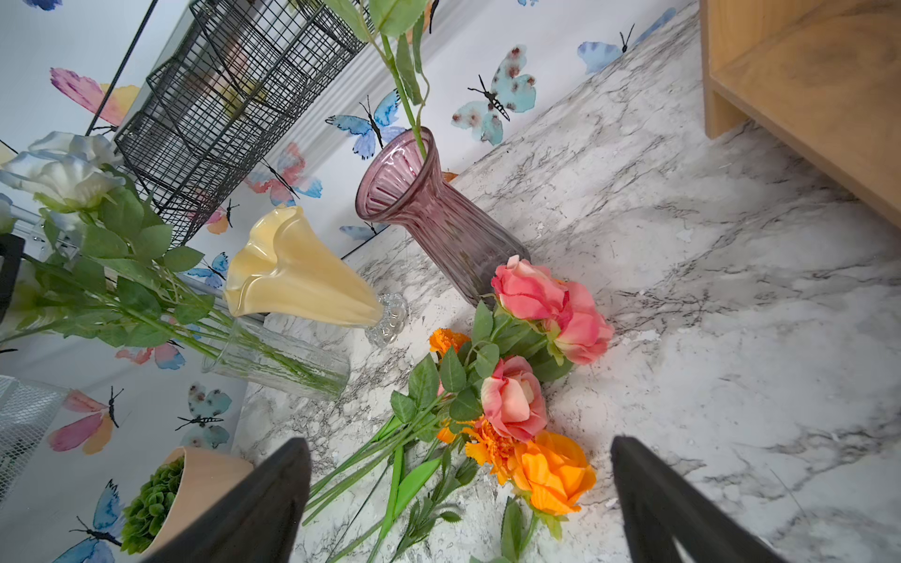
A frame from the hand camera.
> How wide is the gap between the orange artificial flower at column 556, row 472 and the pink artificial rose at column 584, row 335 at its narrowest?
65 mm.
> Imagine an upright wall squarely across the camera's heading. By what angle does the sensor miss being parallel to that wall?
43 degrees.
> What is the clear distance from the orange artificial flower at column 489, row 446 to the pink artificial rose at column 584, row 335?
89 mm.
